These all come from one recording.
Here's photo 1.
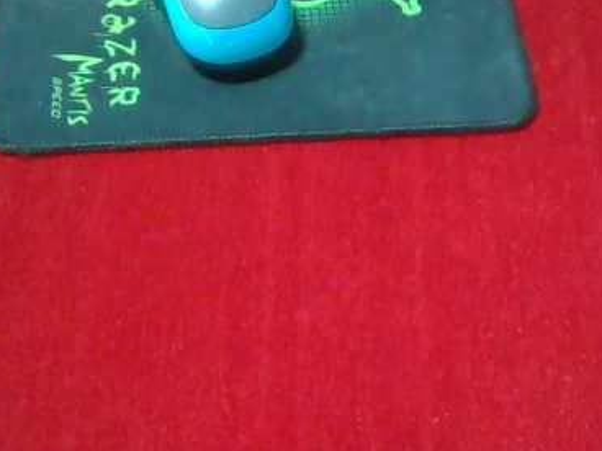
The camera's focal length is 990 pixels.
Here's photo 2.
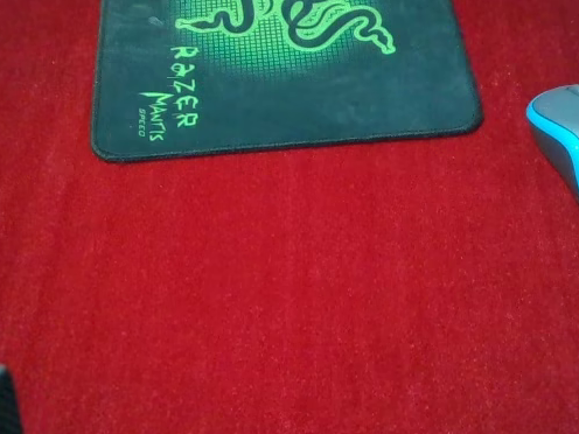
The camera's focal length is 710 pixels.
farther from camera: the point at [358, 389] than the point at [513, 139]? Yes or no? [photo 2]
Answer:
no
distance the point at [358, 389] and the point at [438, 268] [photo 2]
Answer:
82mm or so.
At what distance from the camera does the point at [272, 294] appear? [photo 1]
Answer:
393mm or so.
